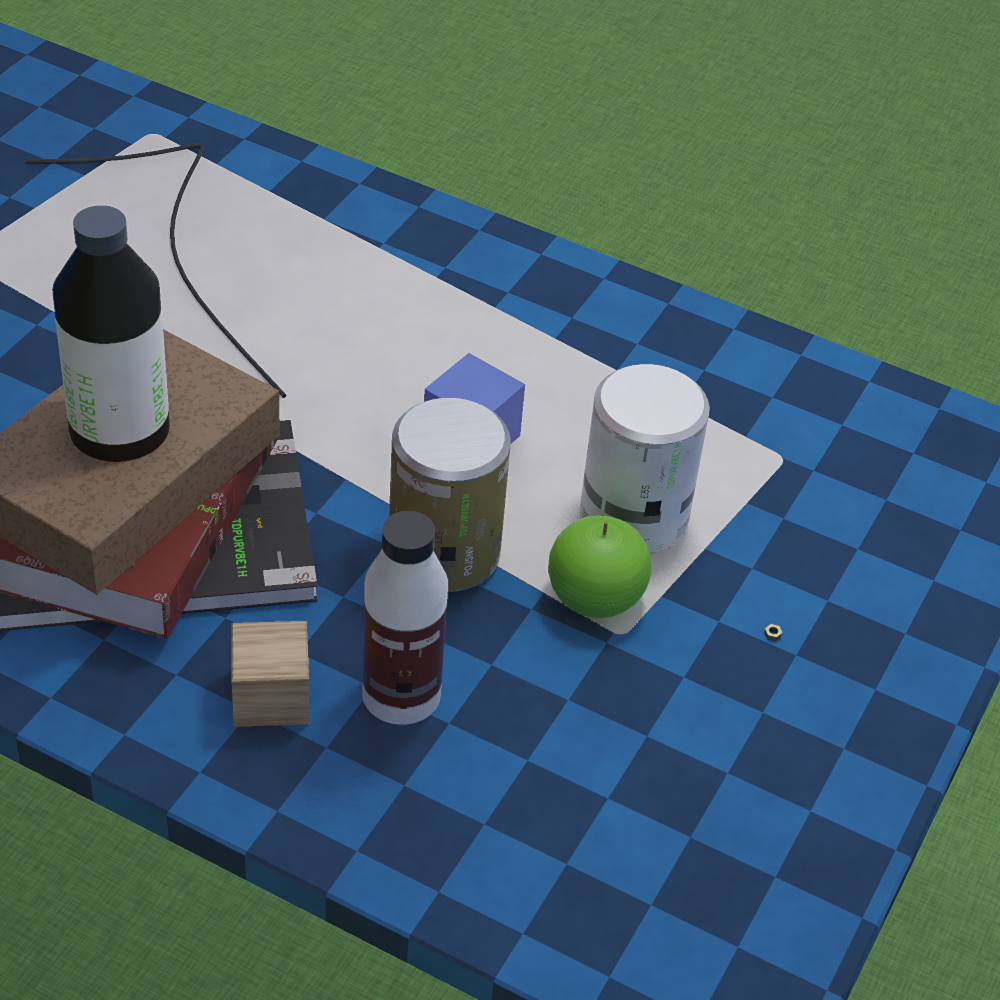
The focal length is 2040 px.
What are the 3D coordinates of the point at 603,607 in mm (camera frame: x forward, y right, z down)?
(1282, 65, 68)

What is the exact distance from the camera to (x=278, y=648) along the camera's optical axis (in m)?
1.221

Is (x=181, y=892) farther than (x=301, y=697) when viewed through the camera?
Yes

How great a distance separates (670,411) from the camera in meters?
1.293

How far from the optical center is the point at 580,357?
1489 mm

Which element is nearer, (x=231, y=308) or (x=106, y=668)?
(x=106, y=668)

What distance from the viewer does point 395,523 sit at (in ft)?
3.802

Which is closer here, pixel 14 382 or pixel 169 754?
pixel 169 754

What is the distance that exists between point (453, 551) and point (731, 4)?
2148mm

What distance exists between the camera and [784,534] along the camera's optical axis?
137.8 centimetres

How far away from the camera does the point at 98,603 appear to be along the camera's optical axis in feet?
4.128

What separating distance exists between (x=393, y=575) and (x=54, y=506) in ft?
0.727

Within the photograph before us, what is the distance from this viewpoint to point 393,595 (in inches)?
45.96

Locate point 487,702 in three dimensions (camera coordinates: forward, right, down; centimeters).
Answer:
(126.0, -0.8, 12.5)

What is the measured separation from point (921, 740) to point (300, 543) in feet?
1.355

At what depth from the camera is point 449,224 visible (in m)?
1.590

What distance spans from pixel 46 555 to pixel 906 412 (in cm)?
62.1

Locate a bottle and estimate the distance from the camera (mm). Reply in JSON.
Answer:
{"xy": [111, 342], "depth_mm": 1190}
